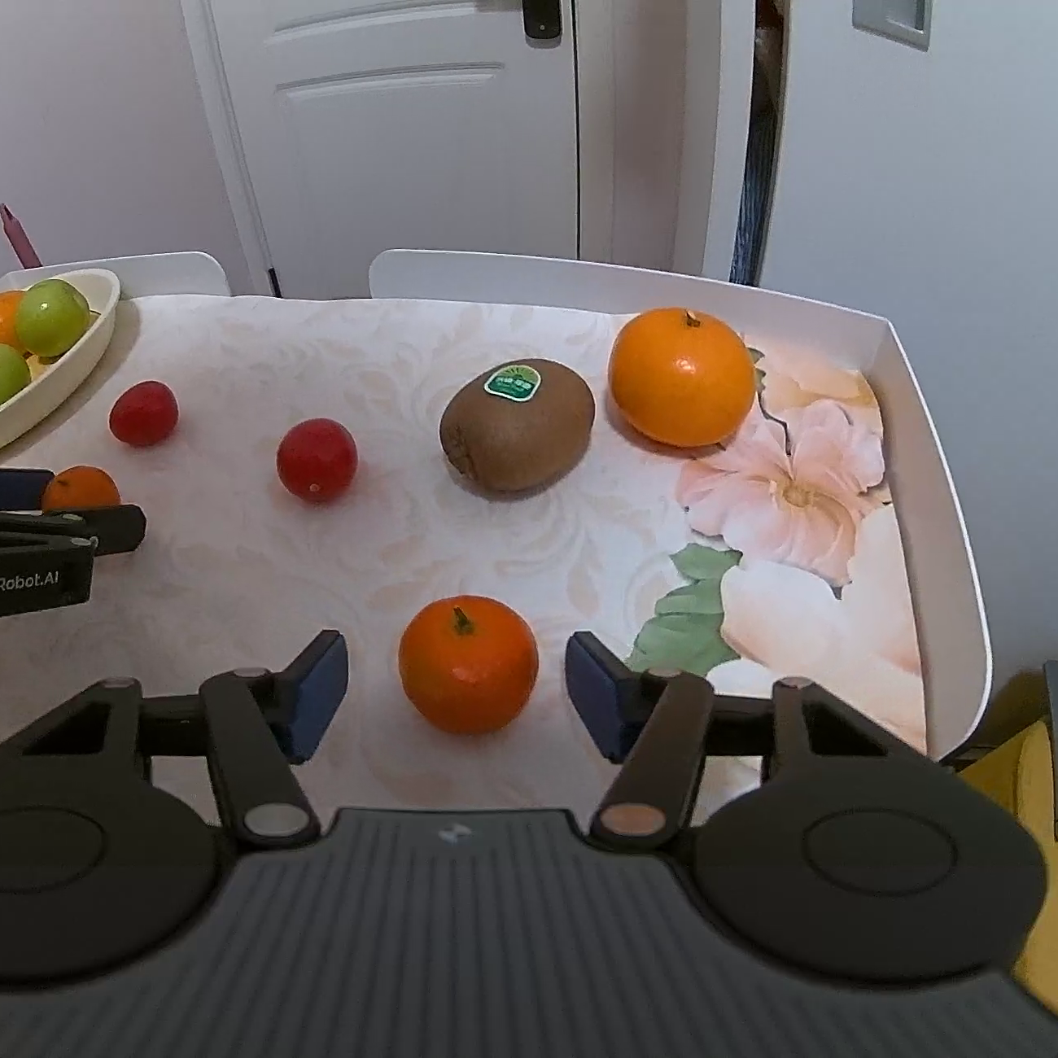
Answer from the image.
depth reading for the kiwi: 20.6 centimetres
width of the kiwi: 5.9 centimetres
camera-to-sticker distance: 21.4 centimetres
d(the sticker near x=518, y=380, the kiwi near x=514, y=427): 2.0 centimetres
